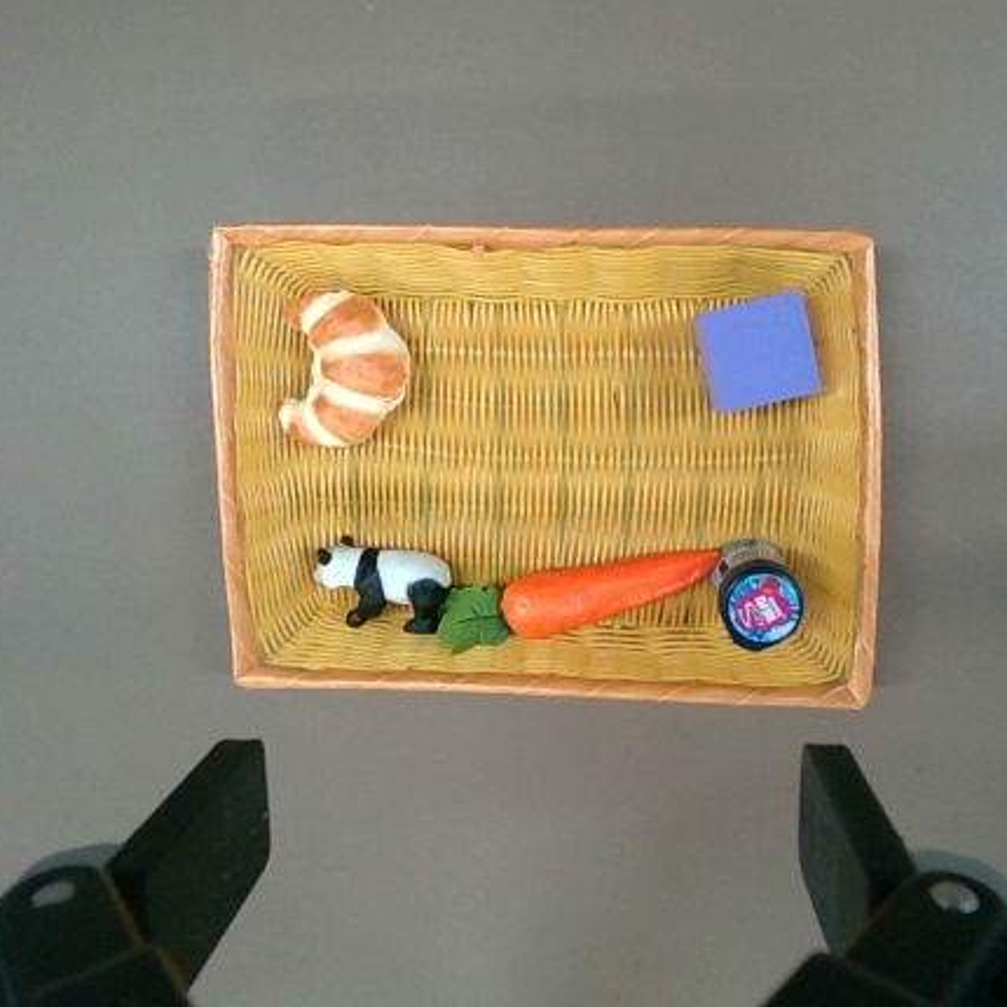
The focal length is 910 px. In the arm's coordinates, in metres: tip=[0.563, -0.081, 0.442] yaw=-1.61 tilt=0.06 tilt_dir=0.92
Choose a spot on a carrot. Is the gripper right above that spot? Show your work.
Carrot: at (549, 603)
Going straight down, the gripper lands at: (609, 512)
Gap right in the picture ≈ -0.039 m
Gap up in the picture ≈ -0.054 m
Picture right, in the arm's axes = (cos(yaw), sin(yaw)) = (cos(-1.61), sin(-1.61)) = (-0.039, -0.999)
Picture up, in the arm's axes = (-sin(yaw), cos(yaw)) = (0.999, -0.039)
Move = gap right × picture right + gap up × picture up = -0.039 × (-0.039, -0.999) + (-0.054) × (0.999, -0.039) = (-0.052, 0.041) m
Goal = tip + move = (0.563, -0.081) + (-0.052, 0.041) = (0.511, -0.040) m
Distance to move = √((-0.052)² + 0.041²) = 0.066 m
Lined up (within 0.02 m)? 0.066 ≥ 0.02, so no
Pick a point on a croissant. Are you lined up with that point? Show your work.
Croissant: at (361, 357)
Going straight down, the gripper lands at: (609, 512)
Gap right in the picture ≈ -0.147 m
Gap up in the picture ≈ 0.104 m
Picture right, in the arm's axes = (cos(yaw), sin(yaw)) = (cos(-1.61), sin(-1.61)) = (-0.039, -0.999)
Picture up, in the arm's axes = (-sin(yaw), cos(yaw)) = (0.999, -0.039)
Move = gap right × picture right + gap up × picture up = -0.147 × (-0.039, -0.999) + 0.104 × (0.999, -0.039) = (0.110, 0.143) m
Goal = tip + move = (0.563, -0.081) + (0.110, 0.143) = (0.673, 0.062) m
Distance to move = √(0.110² + 0.143²) = 0.180 m
Lined up (within 0.02 m)? 0.180 ≥ 0.02, so no
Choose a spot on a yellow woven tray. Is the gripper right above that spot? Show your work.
Yellow woven tray: at (560, 439)
Going straight down, the gripper lands at: (609, 512)
Gap right in the picture ≈ -0.031 m
Gap up in the picture ≈ 0.050 m
Picture right, in the arm's axes = (cos(yaw), sin(yaw)) = (cos(-1.61), sin(-1.61)) = (-0.039, -0.999)
Picture up, in the arm's axes = (-sin(yaw), cos(yaw)) = (0.999, -0.039)
Move = gap right × picture right + gap up × picture up = -0.031 × (-0.039, -0.999) + 0.050 × (0.999, -0.039) = (0.051, 0.029) m
Goal = tip + move = (0.563, -0.081) + (0.051, 0.029) = (0.614, -0.052) m
Distance to move = √(0.051² + 0.029²) = 0.059 m
Lined up (within 0.02 m)? 0.059 ≥ 0.02, so no
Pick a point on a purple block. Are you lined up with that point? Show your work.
Purple block: at (757, 352)
Going straight down, the gripper lands at: (609, 512)
Gap right in the picture ≈ 0.090 m
Gap up in the picture ≈ 0.100 m
Picture right, in the arm's axes = (cos(yaw), sin(yaw)) = (cos(-1.61), sin(-1.61)) = (-0.039, -0.999)
Picture up, in the arm's axes = (-sin(yaw), cos(yaw)) = (0.999, -0.039)
Move = gap right × picture right + gap up × picture up = 0.090 × (-0.039, -0.999) + 0.100 × (0.999, -0.039) = (0.096, -0.094) m
Goal = tip + move = (0.563, -0.081) + (0.096, -0.094) = (0.659, -0.175) m
Distance to move = √(0.096² + (-0.094)²) = 0.134 m
Lined up (within 0.02 m)? 0.134 ≥ 0.02, so no
